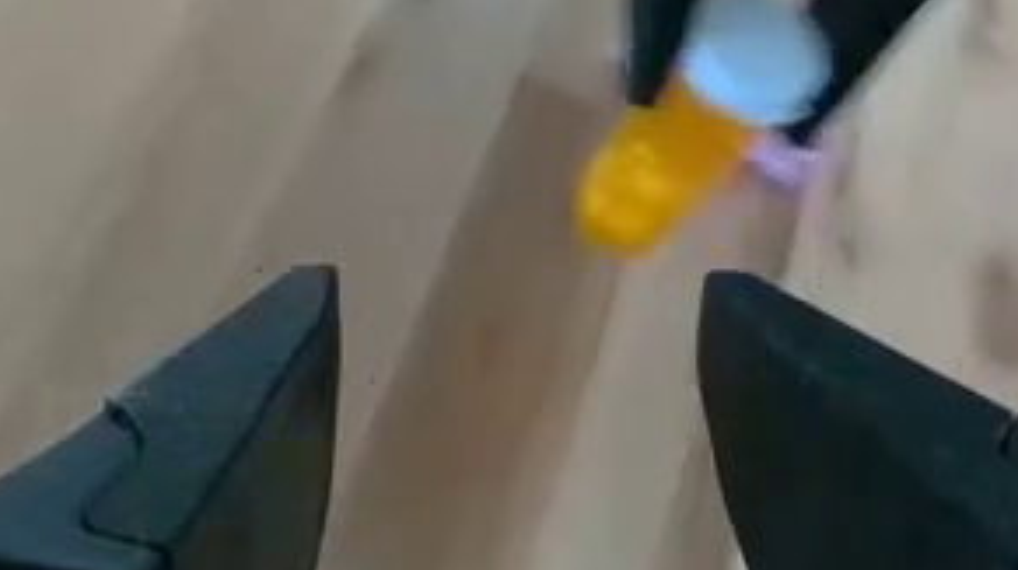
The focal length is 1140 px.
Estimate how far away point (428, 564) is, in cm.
24.1
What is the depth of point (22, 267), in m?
0.25
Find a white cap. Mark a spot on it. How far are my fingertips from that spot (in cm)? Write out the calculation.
Where the fingertips would meet: pixel (543, 326), depth ~ 11.0 cm
White cap: pixel (753, 64), depth ~ 20.5 cm
Forward = object depth - fingertip depth = 20.5 - 11.0 = 9.5 cm
Right of the fingertips ~ 4.7 cm
Down from the fingertips ~ -3.1 cm
Straight-line distance = sqrt(forward**2 + right**2 + down**2) = sqrt(9.5**2 + 4.7**2 + (-3.1)**2) = 11.0 cm
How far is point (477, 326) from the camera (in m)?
0.28
